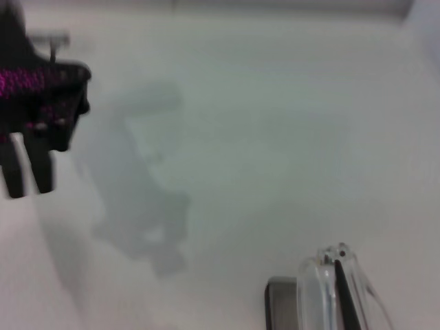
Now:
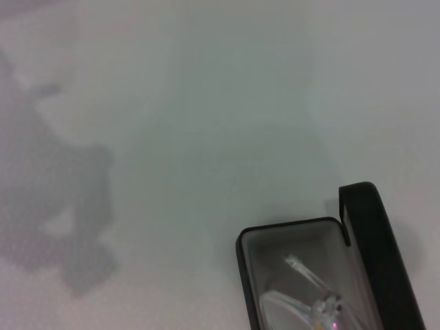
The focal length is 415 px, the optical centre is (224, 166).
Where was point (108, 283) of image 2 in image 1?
[172, 314]
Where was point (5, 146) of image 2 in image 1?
[123, 215]
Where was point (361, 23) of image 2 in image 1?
[374, 164]
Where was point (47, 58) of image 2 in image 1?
[156, 165]
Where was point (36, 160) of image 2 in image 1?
[140, 227]
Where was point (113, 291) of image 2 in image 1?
[175, 320]
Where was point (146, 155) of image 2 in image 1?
[209, 234]
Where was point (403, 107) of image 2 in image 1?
[400, 227]
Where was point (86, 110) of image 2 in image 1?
[175, 200]
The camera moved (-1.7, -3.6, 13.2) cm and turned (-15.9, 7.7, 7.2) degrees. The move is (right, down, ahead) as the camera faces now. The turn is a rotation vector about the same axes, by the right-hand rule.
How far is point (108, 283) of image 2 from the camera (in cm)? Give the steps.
In image 1: (172, 314)
Lens distortion: small
Corrected for the turn = (172, 314) rotated by (15.9, -7.7, -7.2) degrees = (130, 204)
Shift in y = 204 - 283 = -79 px
Pixels from centre = 204 - 166 = 38 px
Depth = (focal length * move down - pixels from centre * move ahead) / shift = (415 * (-3.6) - 38 * 13.2) / (-79) = (-1494 - 501.6) / (-79) = -1995.6 / (-79) = 25.3 cm
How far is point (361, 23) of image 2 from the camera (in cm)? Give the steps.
In image 1: (374, 164)
Lens distortion: small
Corrected for the turn = (374, 164) rotated by (15.9, -7.7, -7.2) degrees = (310, 32)
Shift in x = 310 - 361 = -51 px
Pixels from centre = 310 - 224 = 86 px
Depth = (focal length * move right - pixels from centre * move ahead) / shift = (415 * (-1.7) - 86 * 13.2) / (-51) = (-705.5 - 1135.2) / (-51) = -1840.7 / (-51) = 36.1 cm
